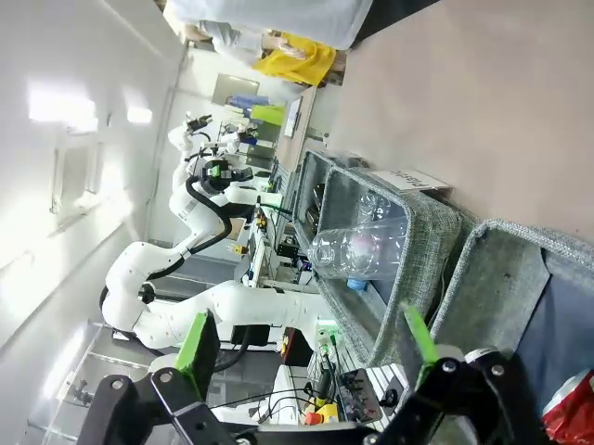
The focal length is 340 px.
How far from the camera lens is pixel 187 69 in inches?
207.71

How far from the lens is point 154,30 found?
139.95 inches

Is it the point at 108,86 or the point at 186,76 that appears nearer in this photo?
the point at 108,86

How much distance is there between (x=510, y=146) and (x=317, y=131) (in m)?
2.26

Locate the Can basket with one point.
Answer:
[501,269]

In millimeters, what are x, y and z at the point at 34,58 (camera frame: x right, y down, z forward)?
(-1801, -1176, 1583)

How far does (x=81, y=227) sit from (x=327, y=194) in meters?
3.21

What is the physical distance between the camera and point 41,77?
68.29 inches

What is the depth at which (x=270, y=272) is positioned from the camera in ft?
9.45

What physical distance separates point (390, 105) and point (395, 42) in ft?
0.52

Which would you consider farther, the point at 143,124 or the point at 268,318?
the point at 143,124

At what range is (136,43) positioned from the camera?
10.476 feet

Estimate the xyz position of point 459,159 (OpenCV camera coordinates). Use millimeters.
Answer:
(214, -93, 405)

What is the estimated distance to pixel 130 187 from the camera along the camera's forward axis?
4.21 meters

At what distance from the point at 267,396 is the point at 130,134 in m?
3.79

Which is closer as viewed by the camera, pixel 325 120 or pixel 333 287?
pixel 333 287

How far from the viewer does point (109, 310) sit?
856 mm

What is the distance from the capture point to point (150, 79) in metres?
4.03
